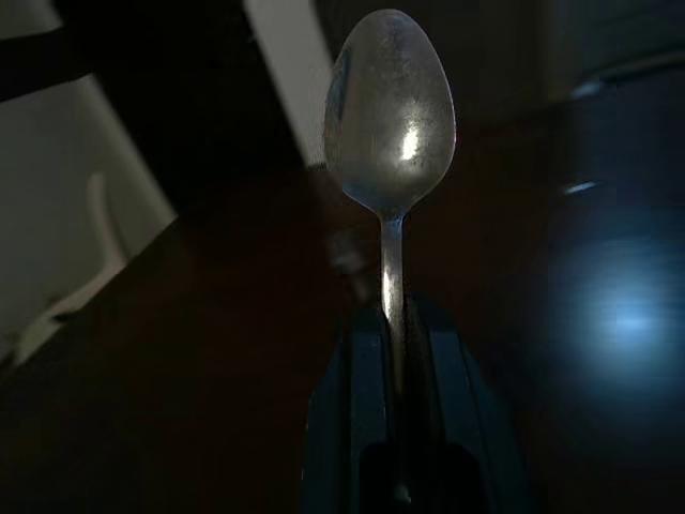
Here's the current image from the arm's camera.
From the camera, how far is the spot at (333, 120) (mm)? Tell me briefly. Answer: Somewhere near 131 mm.
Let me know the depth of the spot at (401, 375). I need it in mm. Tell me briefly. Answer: Approximately 91 mm.
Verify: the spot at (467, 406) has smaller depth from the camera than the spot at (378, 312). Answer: yep
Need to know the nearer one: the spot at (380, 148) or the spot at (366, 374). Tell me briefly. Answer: The spot at (366, 374), I think.
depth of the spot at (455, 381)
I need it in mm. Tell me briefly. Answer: It's about 77 mm away.
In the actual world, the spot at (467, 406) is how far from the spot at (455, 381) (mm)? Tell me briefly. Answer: That's roughly 5 mm.
